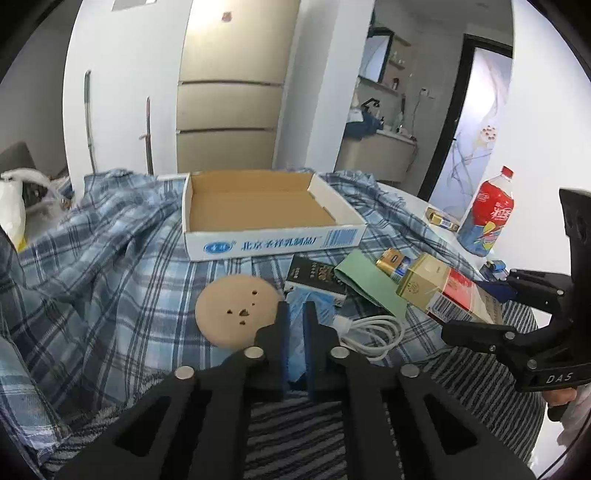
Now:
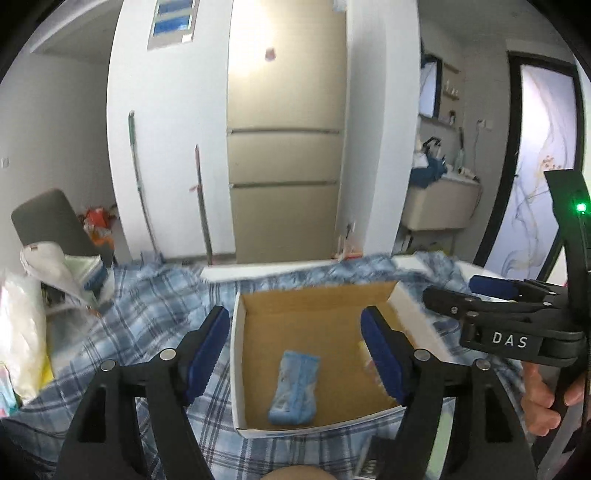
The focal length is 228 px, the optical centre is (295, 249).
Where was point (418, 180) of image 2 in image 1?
[353, 132]
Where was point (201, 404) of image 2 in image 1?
[155, 246]
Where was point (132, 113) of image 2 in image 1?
[89, 72]
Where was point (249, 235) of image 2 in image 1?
hidden
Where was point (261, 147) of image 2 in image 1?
[208, 96]
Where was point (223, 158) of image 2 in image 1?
[171, 111]
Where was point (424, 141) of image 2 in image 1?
[364, 101]
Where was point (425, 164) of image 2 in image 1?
[360, 119]
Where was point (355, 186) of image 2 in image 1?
[293, 137]
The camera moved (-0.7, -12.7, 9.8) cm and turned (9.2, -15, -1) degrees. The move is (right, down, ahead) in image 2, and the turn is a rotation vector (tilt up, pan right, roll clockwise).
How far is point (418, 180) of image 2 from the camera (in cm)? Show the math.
In image 1: (353, 132)
Lens distortion: too large to triangulate
Estimated depth: about 118.5 cm
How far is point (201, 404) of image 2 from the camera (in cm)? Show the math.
In image 1: (155, 246)
Lens distortion: too large to triangulate
Estimated depth: about 18.3 cm
